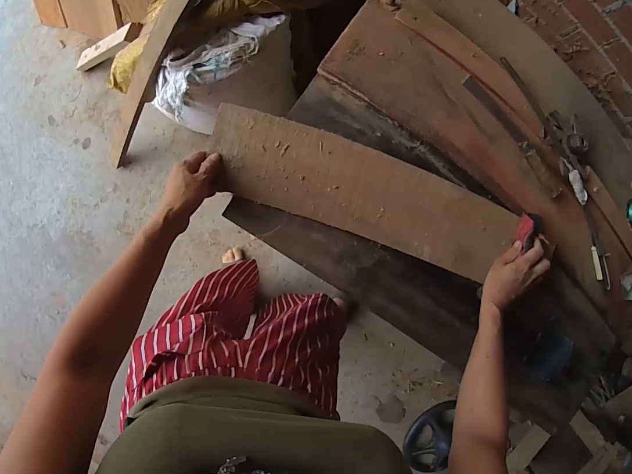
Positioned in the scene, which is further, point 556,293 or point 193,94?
point 193,94

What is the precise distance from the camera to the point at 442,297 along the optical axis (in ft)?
1.835

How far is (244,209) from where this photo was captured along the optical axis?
51.8 centimetres

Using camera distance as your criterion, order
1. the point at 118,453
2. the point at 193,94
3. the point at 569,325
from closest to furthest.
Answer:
the point at 118,453, the point at 569,325, the point at 193,94

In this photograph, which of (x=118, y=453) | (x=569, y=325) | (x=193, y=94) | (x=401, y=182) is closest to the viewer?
(x=118, y=453)

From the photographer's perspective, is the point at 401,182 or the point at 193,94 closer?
the point at 401,182

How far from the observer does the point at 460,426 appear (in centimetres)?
36.4

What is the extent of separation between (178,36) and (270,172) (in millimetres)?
499

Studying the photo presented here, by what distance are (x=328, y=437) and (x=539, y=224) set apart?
55.6 centimetres

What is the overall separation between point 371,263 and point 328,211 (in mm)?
106

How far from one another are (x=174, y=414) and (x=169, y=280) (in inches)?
43.85

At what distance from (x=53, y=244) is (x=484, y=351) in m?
1.487

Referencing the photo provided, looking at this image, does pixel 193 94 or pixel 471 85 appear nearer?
pixel 471 85

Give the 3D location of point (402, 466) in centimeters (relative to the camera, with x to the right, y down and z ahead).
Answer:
(6.8, 16.1, 21.3)

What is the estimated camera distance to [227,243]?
49.00 inches

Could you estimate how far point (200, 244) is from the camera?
48.76 inches

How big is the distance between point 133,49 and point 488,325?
39.58 inches

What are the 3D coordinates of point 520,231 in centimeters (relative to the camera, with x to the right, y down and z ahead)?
(33.6, -1.7, 51.6)

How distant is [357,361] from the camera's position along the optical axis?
1316 mm

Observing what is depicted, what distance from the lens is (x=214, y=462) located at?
17.2cm

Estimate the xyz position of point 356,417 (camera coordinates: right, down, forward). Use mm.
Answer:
(187, 736, 1343)

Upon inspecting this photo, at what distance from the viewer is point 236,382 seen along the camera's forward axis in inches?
14.49

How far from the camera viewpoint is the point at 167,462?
0.163 m
